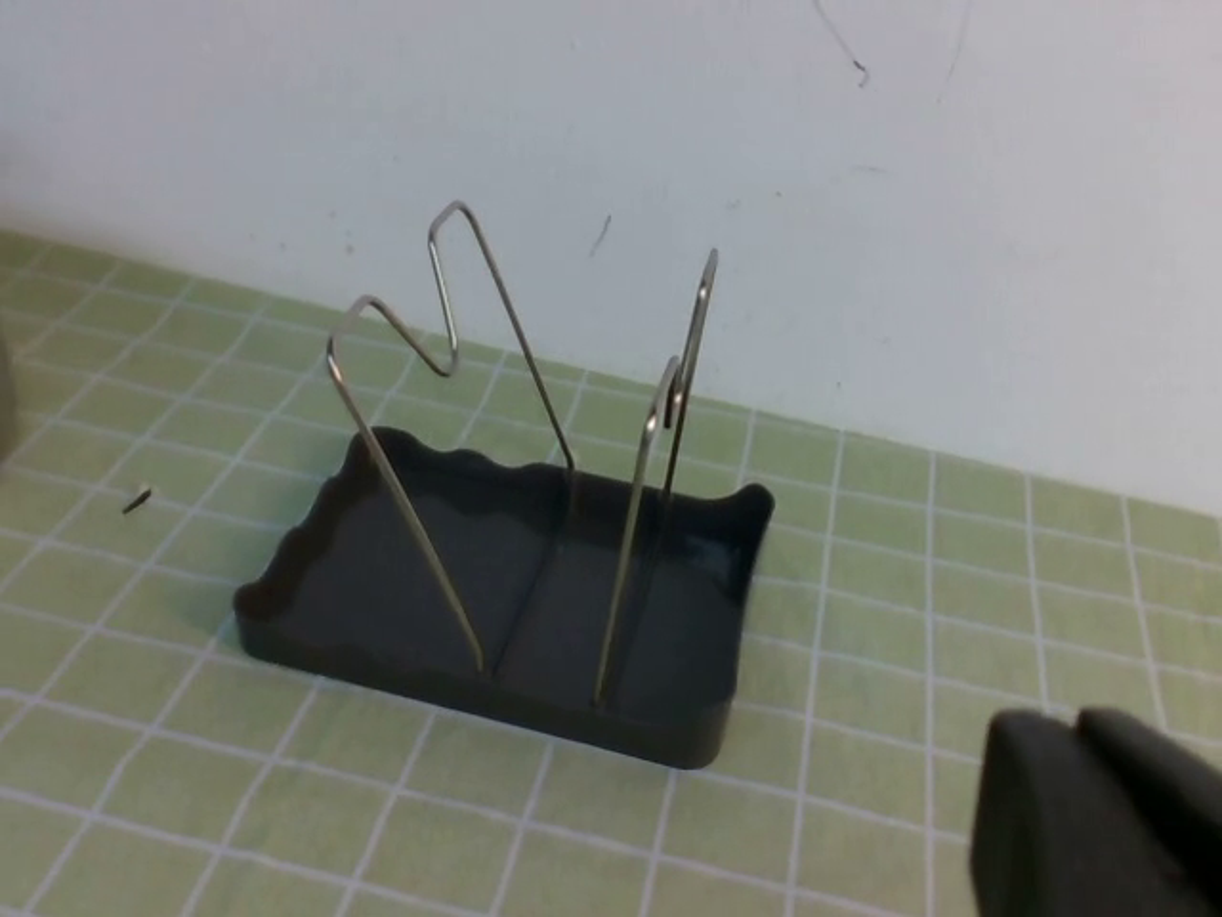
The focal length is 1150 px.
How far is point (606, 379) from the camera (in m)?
0.649
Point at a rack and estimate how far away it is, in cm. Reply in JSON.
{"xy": [516, 595], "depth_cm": 50.8}
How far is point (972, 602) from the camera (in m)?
0.534
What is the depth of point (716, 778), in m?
0.442
